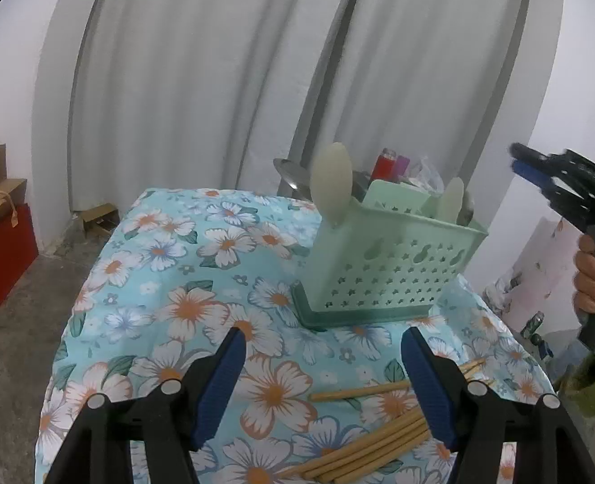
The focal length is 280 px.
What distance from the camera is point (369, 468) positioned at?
5.34 inches

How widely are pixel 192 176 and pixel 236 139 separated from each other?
0.242 m

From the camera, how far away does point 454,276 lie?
0.287m

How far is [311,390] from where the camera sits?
188 millimetres

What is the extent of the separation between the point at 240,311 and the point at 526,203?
1432mm

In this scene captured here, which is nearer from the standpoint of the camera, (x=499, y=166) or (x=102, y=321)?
(x=102, y=321)

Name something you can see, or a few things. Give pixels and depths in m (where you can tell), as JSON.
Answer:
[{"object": "blue floral cloth", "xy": [162, 277], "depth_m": 0.250}, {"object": "red bag", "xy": [0, 250]}, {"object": "mint-green perforated utensil basket", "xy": [392, 268], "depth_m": 0.244}, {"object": "metal spoon", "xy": [290, 171], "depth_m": 0.245}]

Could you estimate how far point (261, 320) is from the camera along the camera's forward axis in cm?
23.4

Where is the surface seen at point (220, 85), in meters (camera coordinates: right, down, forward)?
(-0.313, -0.621, 0.941)

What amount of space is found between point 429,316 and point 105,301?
0.361 meters

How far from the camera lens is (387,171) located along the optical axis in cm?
109.8

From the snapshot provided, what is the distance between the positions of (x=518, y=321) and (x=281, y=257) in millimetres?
1580

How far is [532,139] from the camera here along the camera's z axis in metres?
0.818

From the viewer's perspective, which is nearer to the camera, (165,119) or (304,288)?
(304,288)

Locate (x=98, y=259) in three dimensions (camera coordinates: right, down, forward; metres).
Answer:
(-0.234, 0.015, 0.262)

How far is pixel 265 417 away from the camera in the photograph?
0.524 feet

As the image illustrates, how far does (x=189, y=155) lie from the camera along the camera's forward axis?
3.473 feet

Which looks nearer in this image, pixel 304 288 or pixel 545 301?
pixel 304 288
